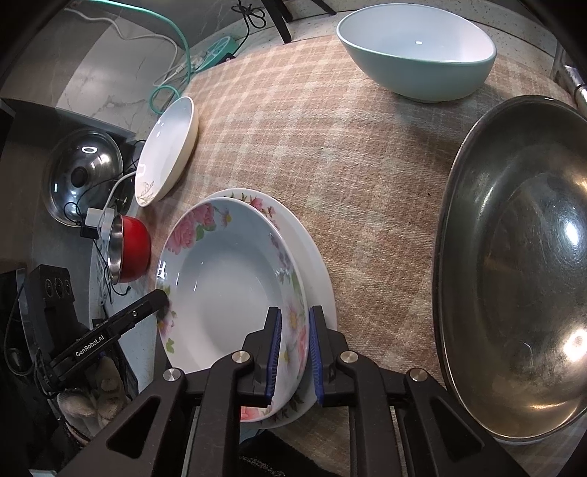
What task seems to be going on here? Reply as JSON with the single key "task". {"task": "stacking or unstacking dishes"}
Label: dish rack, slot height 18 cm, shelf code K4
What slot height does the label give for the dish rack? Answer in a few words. 18 cm
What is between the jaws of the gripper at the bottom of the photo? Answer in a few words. The rim of a floral dish
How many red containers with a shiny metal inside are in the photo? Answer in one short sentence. There is one red container.
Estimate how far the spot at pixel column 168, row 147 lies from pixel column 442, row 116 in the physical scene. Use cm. 37.4 cm
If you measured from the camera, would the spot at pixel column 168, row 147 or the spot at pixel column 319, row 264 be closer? the spot at pixel column 319, row 264
